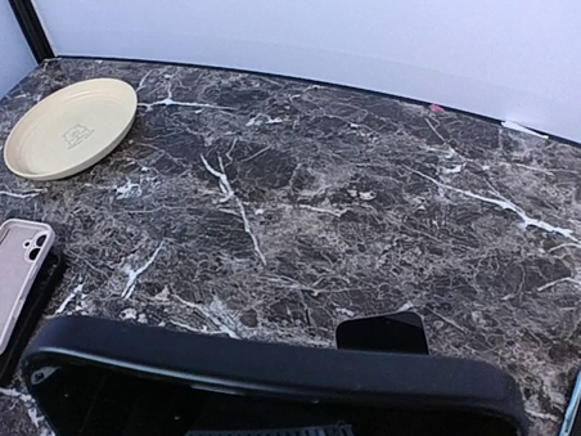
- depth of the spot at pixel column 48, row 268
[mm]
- roughly 402 mm
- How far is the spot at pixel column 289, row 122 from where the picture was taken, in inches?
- roughly 20.6 in
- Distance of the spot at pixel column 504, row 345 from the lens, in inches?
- roughly 13.0 in
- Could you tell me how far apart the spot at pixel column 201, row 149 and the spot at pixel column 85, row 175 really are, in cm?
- roughly 14.7 cm
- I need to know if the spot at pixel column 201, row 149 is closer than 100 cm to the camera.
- yep
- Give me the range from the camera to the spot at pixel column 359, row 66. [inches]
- roughly 21.9 in
